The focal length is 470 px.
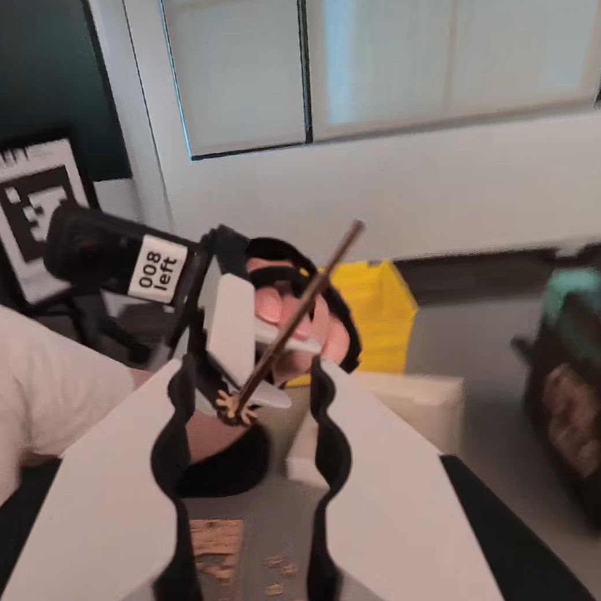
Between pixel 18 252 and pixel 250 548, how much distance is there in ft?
2.453

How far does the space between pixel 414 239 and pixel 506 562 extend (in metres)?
3.136

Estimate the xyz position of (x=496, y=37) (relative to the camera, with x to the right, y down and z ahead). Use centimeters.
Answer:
(97.6, -126.6, 283.8)

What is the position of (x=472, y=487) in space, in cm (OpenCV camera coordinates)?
(3.1, 3.5, 8.3)

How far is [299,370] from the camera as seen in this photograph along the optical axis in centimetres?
26.0

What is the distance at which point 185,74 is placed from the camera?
2.833m

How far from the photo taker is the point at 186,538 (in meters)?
0.069

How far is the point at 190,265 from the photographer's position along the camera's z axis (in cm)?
30.7

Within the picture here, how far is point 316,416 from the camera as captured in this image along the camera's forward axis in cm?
11.7

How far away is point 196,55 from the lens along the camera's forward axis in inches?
110.40

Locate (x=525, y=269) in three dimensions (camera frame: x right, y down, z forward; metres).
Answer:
(1.289, -0.122, 2.951)

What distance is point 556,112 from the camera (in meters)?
2.937

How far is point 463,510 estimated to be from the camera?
7.7 cm

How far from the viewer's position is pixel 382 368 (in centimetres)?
66.1
